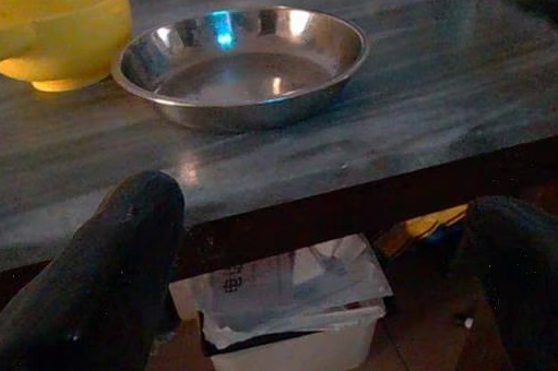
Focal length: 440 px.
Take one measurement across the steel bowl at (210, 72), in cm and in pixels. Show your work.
Actual size ≈ 14.0 cm
Endpoints: (115, 79), (362, 62)
Size in the image = √((362 - 115)² + (79 - 62)²) = 248 px
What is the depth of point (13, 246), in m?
0.192
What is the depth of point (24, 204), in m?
0.211
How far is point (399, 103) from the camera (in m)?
0.272
